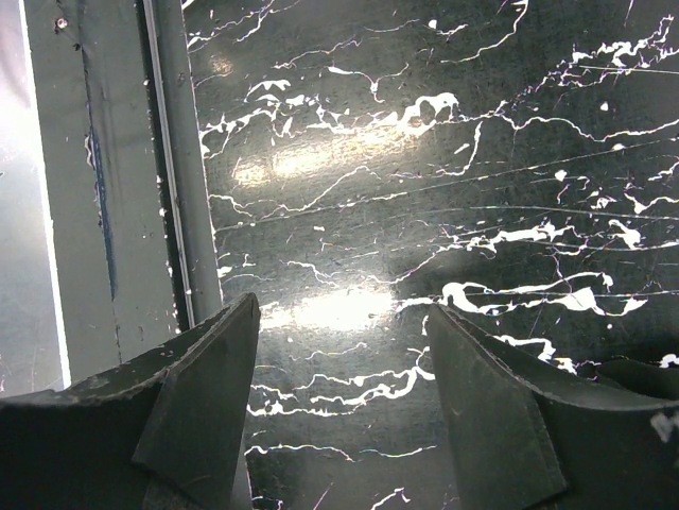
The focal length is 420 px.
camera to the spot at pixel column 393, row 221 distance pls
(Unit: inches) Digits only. 11.5
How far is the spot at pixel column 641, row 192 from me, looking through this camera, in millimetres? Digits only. 251
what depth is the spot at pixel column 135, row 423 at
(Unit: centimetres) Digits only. 6.5
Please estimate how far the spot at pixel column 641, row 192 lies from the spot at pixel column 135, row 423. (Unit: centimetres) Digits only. 29.1
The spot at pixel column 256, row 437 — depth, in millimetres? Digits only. 320
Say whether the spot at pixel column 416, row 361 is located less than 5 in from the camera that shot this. No
